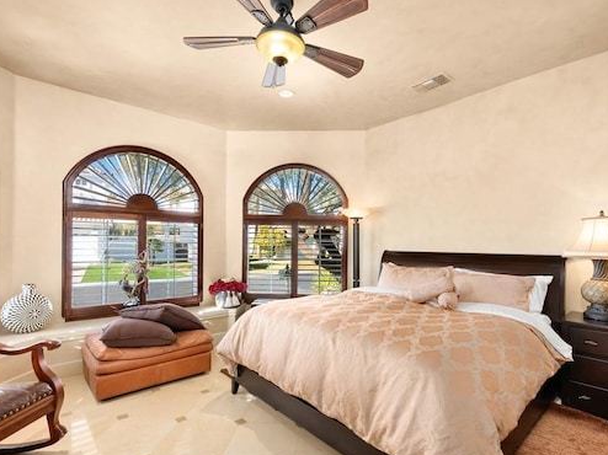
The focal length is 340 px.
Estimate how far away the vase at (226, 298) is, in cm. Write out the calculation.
Edges: (214, 299), (240, 299)
Actual size ≈ 35.6 cm
Size in the image = 240 - 214 = 26 px
Depth = focal length * actual size / size in the image = 340 * 35.6 / 26 = 465.5 cm
